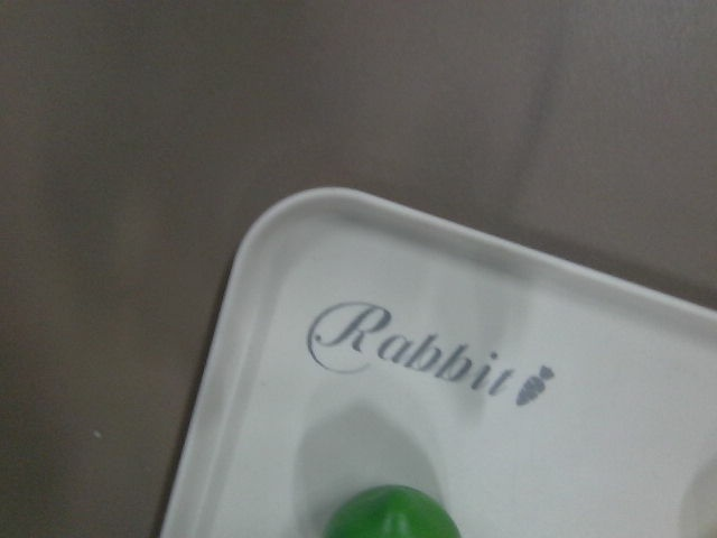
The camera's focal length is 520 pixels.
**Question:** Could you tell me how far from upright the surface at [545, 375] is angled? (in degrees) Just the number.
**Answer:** 90

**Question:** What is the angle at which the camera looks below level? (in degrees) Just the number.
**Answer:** 83

